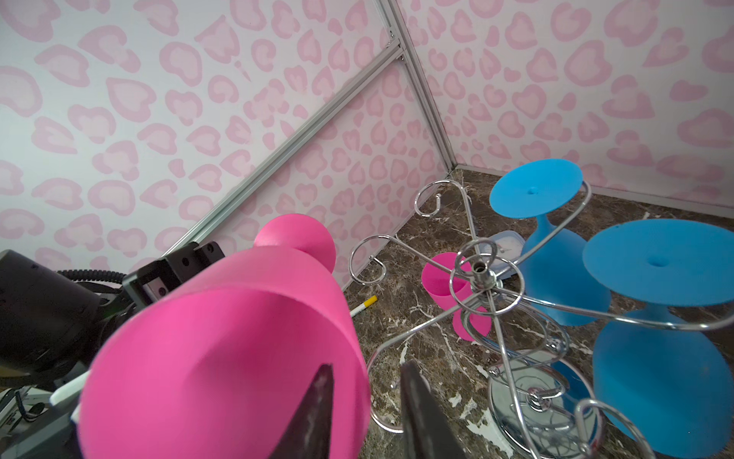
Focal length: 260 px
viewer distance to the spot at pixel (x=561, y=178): 231 mm.
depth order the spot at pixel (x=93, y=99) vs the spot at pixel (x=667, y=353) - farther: The spot at pixel (x=93, y=99).
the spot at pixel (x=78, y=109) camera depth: 462 mm.
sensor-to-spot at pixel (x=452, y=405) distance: 451 mm.
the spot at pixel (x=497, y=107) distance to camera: 633 mm.
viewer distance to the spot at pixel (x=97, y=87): 466 mm.
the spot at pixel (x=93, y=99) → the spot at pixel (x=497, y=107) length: 840 mm.
